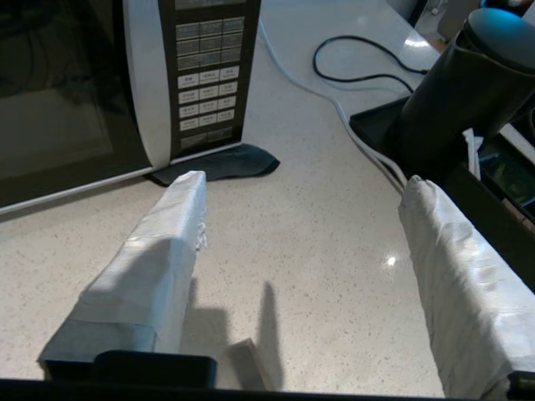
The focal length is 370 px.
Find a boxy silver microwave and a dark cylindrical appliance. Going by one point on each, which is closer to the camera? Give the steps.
Boxy silver microwave: at (70, 93), depth ≈ 31.2 cm
Dark cylindrical appliance: at (498, 60), depth ≈ 38.9 cm
Comparison: 31.2 < 38.9
Answer: boxy silver microwave
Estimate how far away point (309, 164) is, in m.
0.521
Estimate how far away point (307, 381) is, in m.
0.369
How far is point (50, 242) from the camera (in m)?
0.423
